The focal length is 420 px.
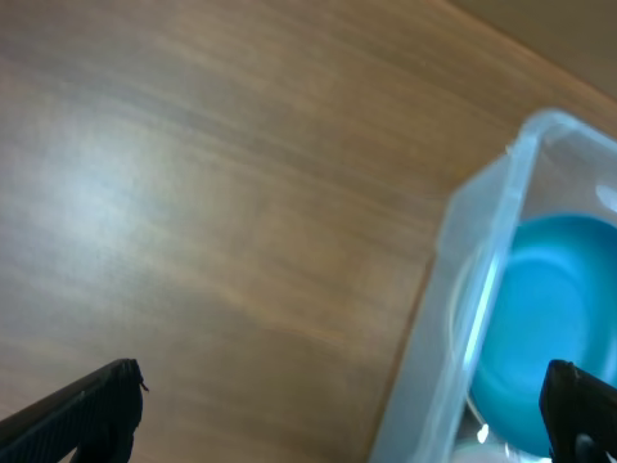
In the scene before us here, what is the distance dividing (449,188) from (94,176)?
308 mm

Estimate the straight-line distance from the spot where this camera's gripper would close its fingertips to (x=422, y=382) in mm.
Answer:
250

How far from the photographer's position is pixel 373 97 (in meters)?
0.39

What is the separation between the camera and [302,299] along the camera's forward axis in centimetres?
35.6

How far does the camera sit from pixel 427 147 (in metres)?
0.39

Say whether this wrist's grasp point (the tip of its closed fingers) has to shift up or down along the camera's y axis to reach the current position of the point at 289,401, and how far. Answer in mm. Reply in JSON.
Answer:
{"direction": "down", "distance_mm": 105}

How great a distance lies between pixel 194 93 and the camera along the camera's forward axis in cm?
36.8

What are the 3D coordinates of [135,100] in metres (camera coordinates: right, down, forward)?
(-0.143, -0.109, 0.360)

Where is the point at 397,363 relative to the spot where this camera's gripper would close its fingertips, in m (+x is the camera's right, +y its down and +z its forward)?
(0.071, 0.082, 0.266)

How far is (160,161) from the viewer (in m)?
0.36

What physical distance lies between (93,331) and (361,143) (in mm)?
270

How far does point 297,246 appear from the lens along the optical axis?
0.36 m

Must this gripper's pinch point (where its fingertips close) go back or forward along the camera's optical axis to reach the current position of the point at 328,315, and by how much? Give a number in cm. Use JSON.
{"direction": "forward", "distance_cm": 26.2}

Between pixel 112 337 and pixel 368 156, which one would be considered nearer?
pixel 112 337

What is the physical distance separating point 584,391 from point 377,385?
298mm

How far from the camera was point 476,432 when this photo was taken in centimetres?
33.1

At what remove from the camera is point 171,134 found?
36.0cm

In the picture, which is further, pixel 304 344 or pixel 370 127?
pixel 370 127

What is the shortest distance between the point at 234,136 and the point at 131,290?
150mm

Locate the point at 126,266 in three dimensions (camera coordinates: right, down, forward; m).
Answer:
(-0.142, 0.028, 0.340)

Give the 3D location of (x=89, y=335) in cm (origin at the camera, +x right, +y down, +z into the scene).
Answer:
(-16.5, 7.8, 32.9)

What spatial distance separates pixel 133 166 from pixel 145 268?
84 mm

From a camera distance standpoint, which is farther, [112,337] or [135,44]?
[135,44]

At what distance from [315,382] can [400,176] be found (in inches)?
7.79

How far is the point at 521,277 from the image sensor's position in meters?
0.35
